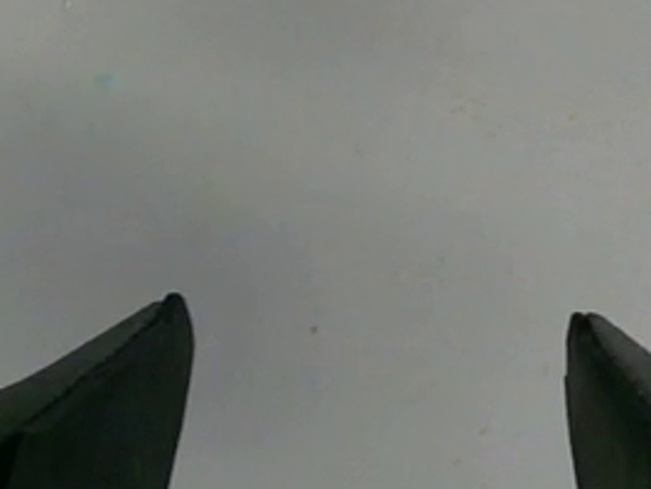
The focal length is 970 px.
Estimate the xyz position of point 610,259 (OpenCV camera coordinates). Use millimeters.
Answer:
(139, 7, 459)

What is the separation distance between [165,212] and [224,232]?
0.081ft

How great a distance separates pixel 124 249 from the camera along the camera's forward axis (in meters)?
0.366

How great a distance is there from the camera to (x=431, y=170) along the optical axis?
41.1 centimetres

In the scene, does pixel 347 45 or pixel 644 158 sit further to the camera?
pixel 644 158

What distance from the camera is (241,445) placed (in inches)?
15.78

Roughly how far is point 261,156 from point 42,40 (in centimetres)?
9.0

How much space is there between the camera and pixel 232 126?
37.2 cm

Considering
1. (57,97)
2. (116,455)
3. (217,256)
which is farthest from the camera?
(217,256)

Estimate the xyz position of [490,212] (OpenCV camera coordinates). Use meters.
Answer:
(0.074, -0.014, 0.426)

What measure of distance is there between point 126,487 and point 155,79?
0.255 meters

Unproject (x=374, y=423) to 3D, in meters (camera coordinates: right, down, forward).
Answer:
(0.022, 0.078, 0.424)

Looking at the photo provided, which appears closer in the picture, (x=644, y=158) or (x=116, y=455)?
(x=116, y=455)

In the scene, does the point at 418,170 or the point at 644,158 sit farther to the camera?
the point at 644,158

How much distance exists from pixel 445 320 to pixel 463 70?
0.111 m

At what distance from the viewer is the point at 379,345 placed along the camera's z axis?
1.367 ft

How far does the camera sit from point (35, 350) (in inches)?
14.20

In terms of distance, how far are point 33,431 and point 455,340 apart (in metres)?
0.348

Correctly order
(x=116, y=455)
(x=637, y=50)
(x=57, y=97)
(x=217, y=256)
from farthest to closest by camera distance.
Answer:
1. (x=637, y=50)
2. (x=217, y=256)
3. (x=57, y=97)
4. (x=116, y=455)

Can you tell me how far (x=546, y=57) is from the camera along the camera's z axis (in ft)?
1.385

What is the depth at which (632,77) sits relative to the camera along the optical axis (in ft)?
1.453

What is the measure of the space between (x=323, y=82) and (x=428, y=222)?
3.07 inches

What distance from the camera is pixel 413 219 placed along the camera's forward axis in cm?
41.2
